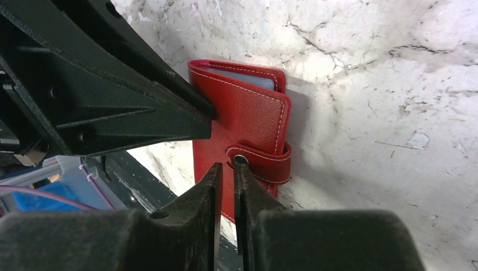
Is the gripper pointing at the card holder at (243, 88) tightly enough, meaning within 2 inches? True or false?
True.
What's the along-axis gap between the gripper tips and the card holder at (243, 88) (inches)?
1.0
